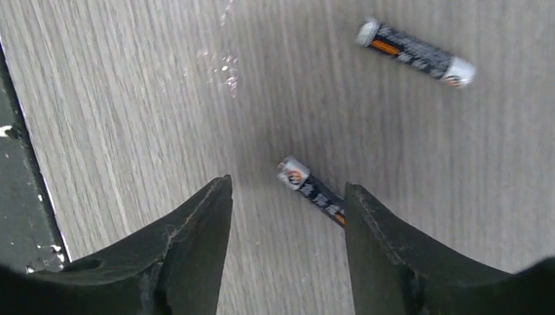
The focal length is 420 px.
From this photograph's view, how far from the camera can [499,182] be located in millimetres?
163

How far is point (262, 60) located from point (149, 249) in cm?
8.8

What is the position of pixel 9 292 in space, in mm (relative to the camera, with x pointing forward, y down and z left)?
(40, 12, 25)

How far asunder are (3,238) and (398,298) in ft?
0.584

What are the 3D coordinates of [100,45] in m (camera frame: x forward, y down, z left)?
(0.155, -0.041, 0.065)

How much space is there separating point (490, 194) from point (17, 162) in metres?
0.190

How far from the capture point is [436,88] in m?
0.152

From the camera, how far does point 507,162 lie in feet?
0.525

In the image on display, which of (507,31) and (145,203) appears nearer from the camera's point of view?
(507,31)

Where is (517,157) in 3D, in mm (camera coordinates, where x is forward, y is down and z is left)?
(159, 0, -93)

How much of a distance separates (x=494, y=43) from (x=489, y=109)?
0.024 metres

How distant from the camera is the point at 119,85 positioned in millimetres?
159

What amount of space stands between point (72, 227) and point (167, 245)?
4.52 inches

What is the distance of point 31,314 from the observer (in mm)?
44

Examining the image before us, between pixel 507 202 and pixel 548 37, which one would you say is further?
pixel 507 202

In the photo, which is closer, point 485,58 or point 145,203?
point 485,58

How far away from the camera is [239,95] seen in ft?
0.518

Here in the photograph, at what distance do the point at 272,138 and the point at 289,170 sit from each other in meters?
0.014

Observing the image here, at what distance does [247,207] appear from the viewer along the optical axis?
0.174 m

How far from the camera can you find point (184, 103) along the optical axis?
0.526 feet

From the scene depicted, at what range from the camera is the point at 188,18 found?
14.9cm
